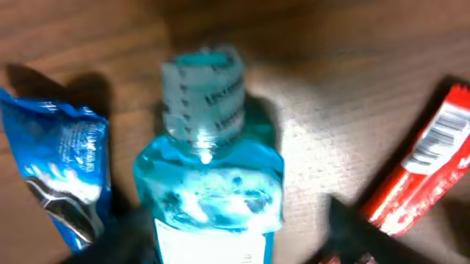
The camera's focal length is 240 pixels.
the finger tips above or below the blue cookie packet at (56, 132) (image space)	below
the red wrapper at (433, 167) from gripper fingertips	0.095 m
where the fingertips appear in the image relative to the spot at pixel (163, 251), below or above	above
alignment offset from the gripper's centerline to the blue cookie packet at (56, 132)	left by 0.086 m, up by 0.023 m
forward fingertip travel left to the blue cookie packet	0.032 m
